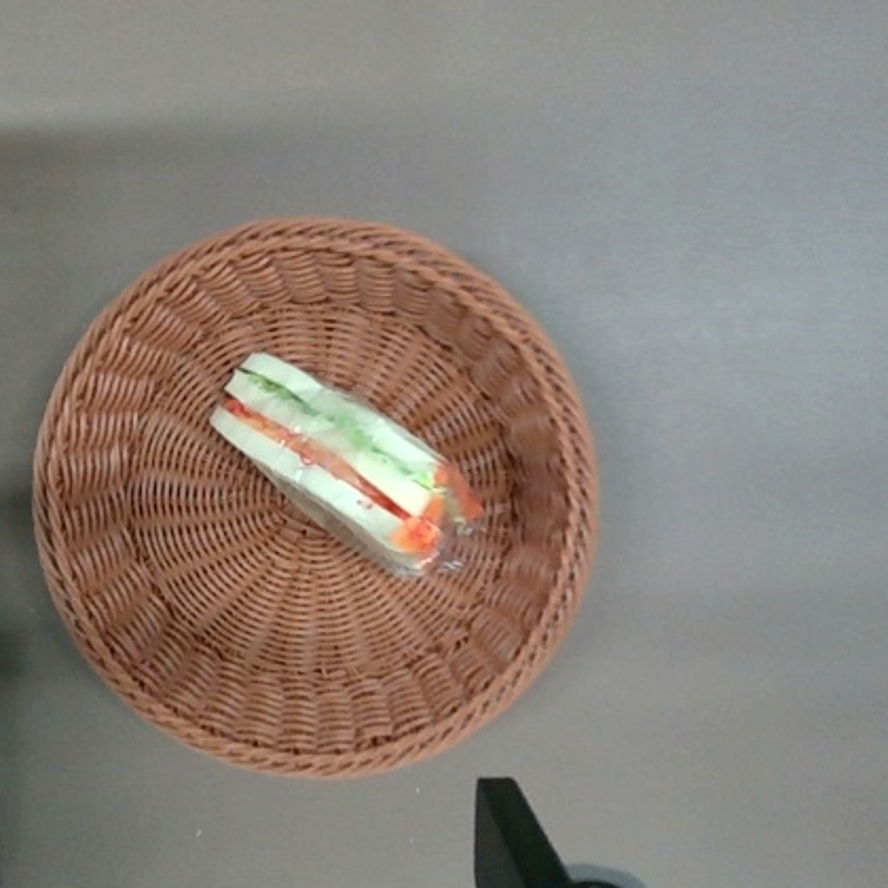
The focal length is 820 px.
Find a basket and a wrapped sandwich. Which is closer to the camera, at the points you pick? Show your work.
Basket: pixel (142, 629), depth ≈ 46.6 cm
Wrapped sandwich: pixel (347, 464), depth ≈ 36.6 cm
Depths: 36.6 < 46.6
Answer: wrapped sandwich
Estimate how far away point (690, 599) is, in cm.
48.5
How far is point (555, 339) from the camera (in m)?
0.463
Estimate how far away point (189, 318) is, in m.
0.435
